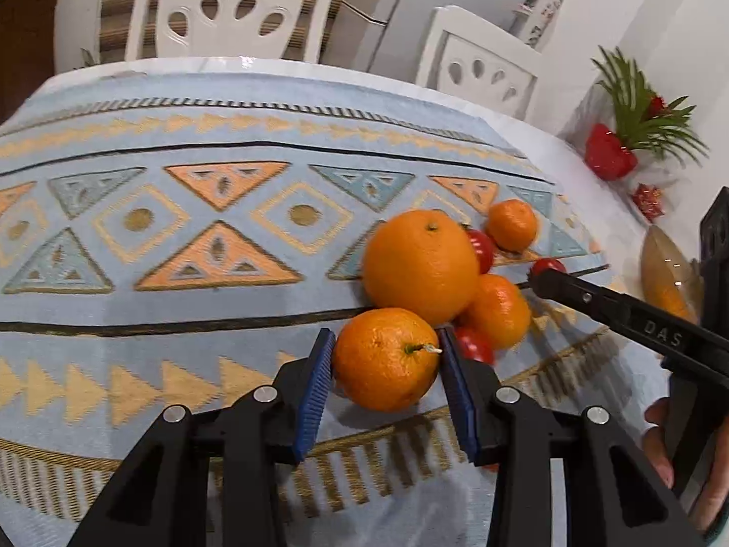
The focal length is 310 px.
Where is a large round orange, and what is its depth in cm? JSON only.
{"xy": [419, 262], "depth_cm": 13.3}
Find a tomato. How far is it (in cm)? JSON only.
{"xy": [475, 347], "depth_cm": 14.4}
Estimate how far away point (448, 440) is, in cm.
13.0
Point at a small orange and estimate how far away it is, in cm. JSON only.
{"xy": [512, 224], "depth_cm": 22.2}
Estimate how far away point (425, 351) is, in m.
0.105
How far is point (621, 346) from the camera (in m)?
0.226
